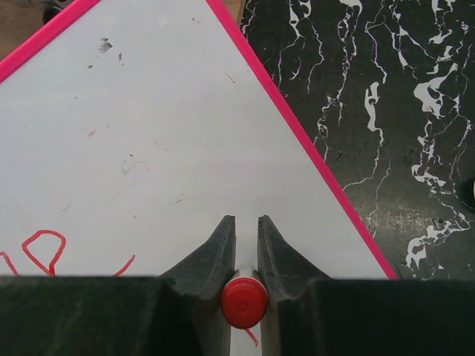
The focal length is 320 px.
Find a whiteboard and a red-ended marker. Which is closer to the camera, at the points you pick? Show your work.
Whiteboard: at (135, 139), depth: about 16.3 cm
Red-ended marker: at (244, 294), depth: about 8.4 cm
Compare the depths: 8.4 < 16.3
Closer: red-ended marker
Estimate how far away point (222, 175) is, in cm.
18.1
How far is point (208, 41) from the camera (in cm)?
15.4
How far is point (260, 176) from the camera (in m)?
0.186
